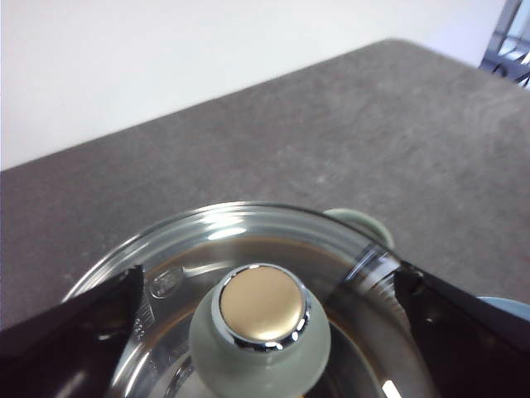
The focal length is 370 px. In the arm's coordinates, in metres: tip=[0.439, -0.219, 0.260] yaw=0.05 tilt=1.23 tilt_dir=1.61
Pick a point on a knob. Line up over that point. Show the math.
Knob: pixel (260, 327)
Spot straight below the gripper: (269, 353)
Error right in the image: about -0.004 m
Error up in the image: about 0.011 m
Image right, in the arm's axes = (cos(yaw), sin(yaw)) = (cos(0.05), sin(0.05)) = (0.999, 0.050)
Image up, in the arm's axes = (-sin(yaw), cos(yaw)) = (-0.050, 0.999)
Move = error right * image right + error up * image up = -0.004 * (0.999, 0.050) + 0.011 * (-0.050, 0.999) = (-0.005, 0.011) m
New position = tip + move = (0.439, -0.219) + (-0.005, 0.011) = (0.434, -0.208) m
Length of the move = sqrt((-0.005)^2 + 0.011^2) = 0.012 m
Already lined up (within 0.02 m)? 0.012 < 0.02, so yes
